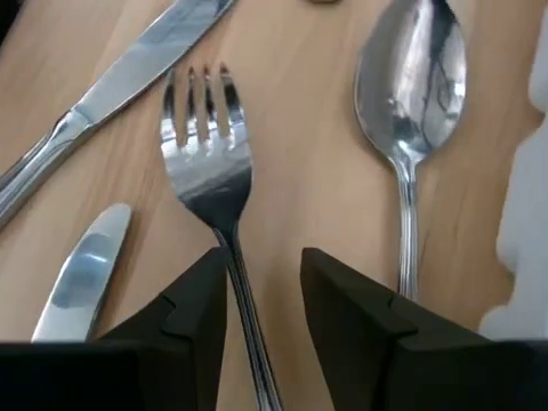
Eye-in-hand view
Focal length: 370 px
- How far past the fingertips, in the pointing direction, is the shiny metal spoon bowl at <413, 63> (millimeters)?
- That'd be 40 mm.
- Relative move from jaws to the fork at <206, 171> (millimeters)?
- Should be 19 mm to the left, 23 mm up and 24 mm forward.
- Checking alignment with the shiny metal spoon bowl at <413, 63>: does the arm go left or right?
- Right.
- Looking at the wrist feed, should the fingers be moved up or down to point at the shiny metal spoon bowl at <413, 63>?
- Should be up.
